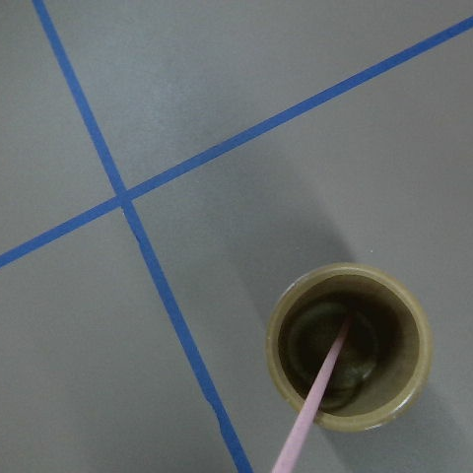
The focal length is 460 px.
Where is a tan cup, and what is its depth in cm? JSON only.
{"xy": [365, 291], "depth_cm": 27.5}
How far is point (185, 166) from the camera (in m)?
0.39
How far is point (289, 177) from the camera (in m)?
0.38
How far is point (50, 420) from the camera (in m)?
0.35
